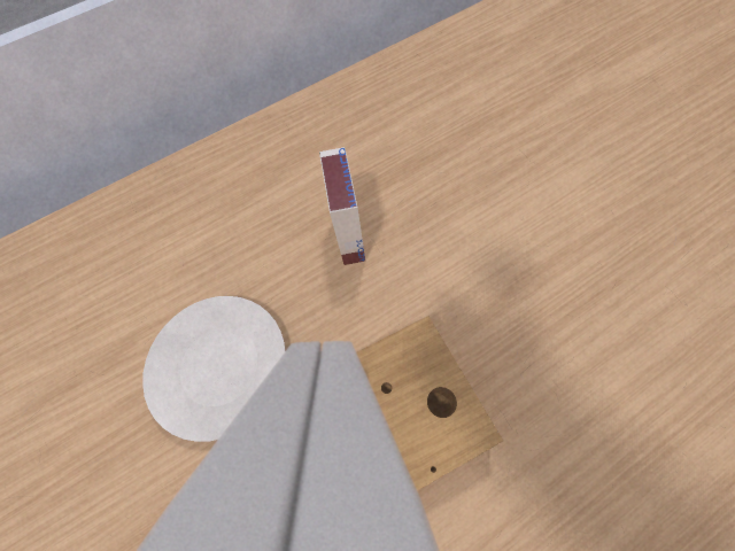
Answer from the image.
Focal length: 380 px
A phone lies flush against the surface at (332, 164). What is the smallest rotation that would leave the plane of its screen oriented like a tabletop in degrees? 0
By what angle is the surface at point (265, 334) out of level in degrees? 17
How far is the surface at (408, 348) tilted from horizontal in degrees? 0
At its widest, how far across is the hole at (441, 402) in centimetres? 2.5
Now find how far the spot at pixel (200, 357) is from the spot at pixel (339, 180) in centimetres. 23.0
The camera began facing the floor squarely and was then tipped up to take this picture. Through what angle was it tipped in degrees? 24
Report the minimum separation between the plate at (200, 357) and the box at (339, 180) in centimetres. 9.6
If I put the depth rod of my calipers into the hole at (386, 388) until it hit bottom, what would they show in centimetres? 1.7
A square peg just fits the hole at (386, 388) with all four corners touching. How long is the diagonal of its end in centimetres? 1.0
